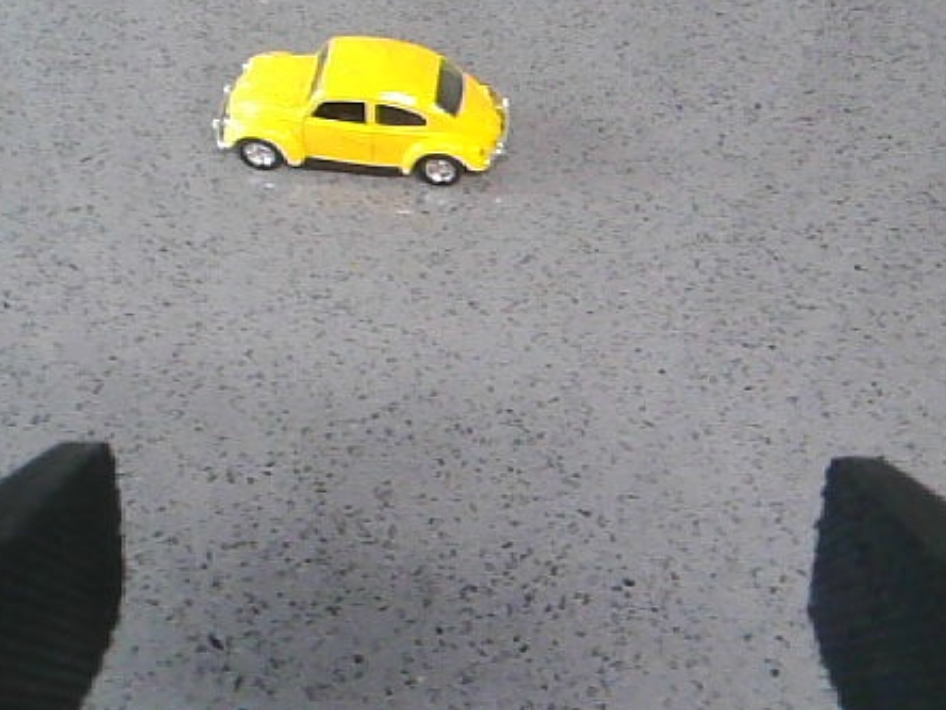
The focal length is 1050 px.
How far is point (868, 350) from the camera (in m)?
0.363
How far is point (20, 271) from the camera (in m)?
0.371
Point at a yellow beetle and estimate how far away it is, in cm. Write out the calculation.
Location: (373, 99)
Endpoints: (226, 95), (505, 119)
Size in the image = √((505 - 226)² + (119 - 95)²) = 280 px
Actual size ≈ 10.6 cm
Depth = focal length × actual size / size in the image = 1050 × 10.6 / 280 = 39.8 cm
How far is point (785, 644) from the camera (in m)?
0.299
